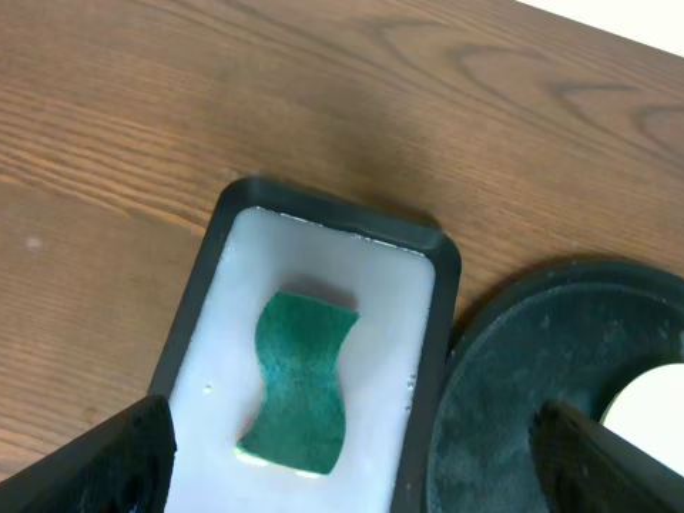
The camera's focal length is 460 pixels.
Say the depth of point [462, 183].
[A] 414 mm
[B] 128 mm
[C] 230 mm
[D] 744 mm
A
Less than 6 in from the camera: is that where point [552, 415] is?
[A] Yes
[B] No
A
